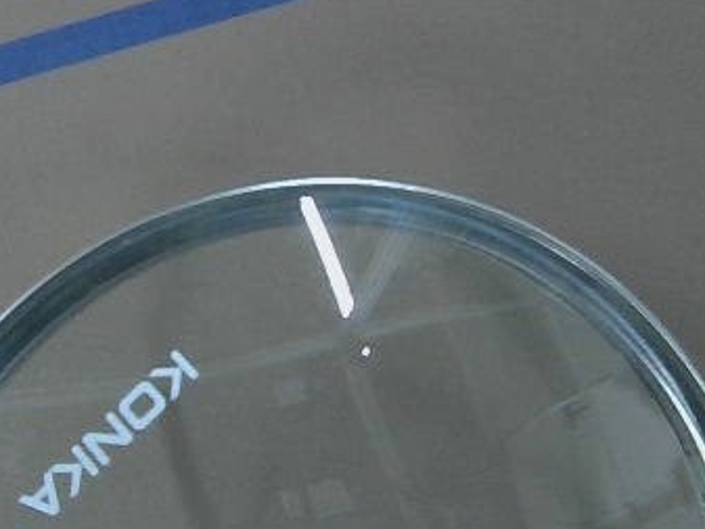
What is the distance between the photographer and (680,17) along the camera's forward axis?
23.0 cm

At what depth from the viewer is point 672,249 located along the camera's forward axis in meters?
0.232

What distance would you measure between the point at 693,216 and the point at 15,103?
0.166 meters

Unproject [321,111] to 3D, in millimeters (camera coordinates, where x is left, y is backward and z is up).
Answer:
(8, -233, 37)

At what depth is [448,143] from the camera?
0.232 meters

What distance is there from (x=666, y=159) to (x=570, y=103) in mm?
26

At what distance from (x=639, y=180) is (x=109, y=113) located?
12.9 centimetres

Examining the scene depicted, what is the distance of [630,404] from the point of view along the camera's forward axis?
22.1 cm

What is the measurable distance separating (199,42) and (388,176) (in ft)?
0.186

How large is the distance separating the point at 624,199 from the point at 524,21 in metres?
0.049

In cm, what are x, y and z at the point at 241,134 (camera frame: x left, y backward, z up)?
(2.7, -23.4, 3.2)

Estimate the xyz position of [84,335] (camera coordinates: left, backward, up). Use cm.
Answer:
(6.2, -22.5, -1.6)

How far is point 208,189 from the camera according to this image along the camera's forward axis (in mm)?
234

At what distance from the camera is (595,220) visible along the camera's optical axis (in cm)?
23.2

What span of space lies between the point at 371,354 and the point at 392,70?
68mm

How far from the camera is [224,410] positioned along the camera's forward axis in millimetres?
228

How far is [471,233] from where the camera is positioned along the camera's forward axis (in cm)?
20.6

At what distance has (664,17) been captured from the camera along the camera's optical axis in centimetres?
23.0
